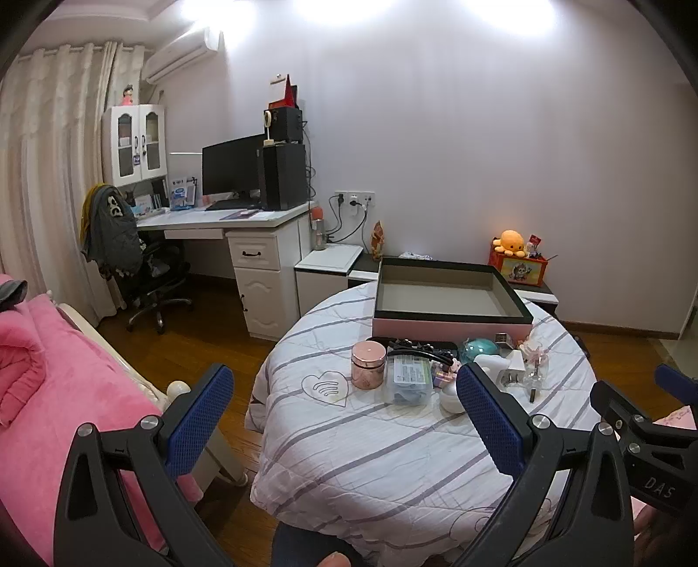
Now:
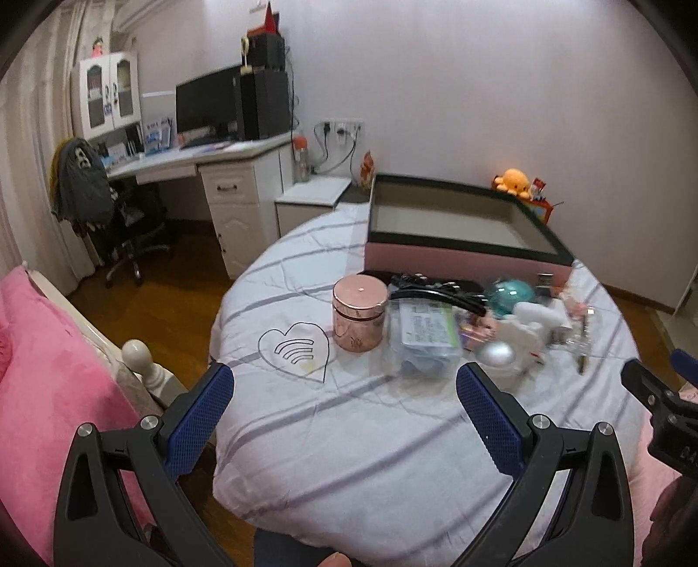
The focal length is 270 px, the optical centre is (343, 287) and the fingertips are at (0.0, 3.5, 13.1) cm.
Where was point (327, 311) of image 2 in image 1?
[347, 364]
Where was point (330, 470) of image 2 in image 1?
[348, 456]
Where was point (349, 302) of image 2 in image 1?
[361, 357]
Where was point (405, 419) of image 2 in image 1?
[395, 428]
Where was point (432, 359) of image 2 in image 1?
[413, 392]
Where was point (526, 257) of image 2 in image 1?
[491, 322]
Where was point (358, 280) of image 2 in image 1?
[367, 343]
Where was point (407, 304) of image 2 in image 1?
[399, 359]
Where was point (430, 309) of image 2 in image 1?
[413, 362]
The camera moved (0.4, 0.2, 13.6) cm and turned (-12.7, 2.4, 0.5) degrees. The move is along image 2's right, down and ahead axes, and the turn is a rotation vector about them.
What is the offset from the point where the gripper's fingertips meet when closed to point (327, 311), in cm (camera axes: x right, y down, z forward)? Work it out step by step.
Same point in image 1: (347, 364)
Lens distortion: small
With the camera's turn undone = (347, 364) rotated by (12.7, -2.4, -0.5) degrees = (336, 302)
Disparity in x = 336 - 327 = 9 px, too small to triangulate
Depth by eye ≈ 26.7 cm
Right of the camera = (x - centre x) * depth / focal length = (327 - 343) * 26.7 / 270 = -1.6 cm
Down from the camera = (y - centre y) * depth / focal length = (311 - 287) * 26.7 / 270 = 2.4 cm
Offset = (right, down, depth) - fingertips = (-1.6, 2.4, 26.7) - (0.0, 3.5, 13.1) = (-1.6, -1.1, 13.6) cm
Between the fingers? no
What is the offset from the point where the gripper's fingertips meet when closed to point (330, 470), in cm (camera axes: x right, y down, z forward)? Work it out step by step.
Same point in image 1: (348, 456)
Lens distortion: large, but it mostly cancels out here
With the camera's turn undone = (348, 456) rotated by (12.7, -2.4, -0.5) degrees = (338, 382)
Disparity in y = 382 - 470 = -88 px
Pixels from centre = 382 - 287 = 95 px
Depth = (focal length * move down - pixels from centre * move ahead) / disparity = (270 * 0.2 - 95 * 13.6) / (-88) = (54 - 1292) / (-88) = -1238 / (-88) = 14.1 cm
Right of the camera ≈ -0.8 cm
Down from the camera ≈ 11.5 cm
Offset = (right, down, depth) - fingertips = (-0.8, 11.5, 14.1) - (0.0, 3.5, 13.1) = (-0.8, 8.0, 1.0) cm
Between the fingers? no
